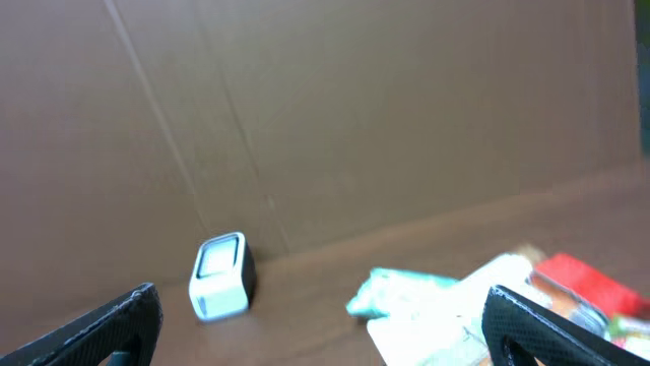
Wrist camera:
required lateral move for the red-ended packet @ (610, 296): Right
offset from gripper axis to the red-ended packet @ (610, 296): Right 24.8 cm, down 13.5 cm
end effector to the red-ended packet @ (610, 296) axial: 14.5 cm
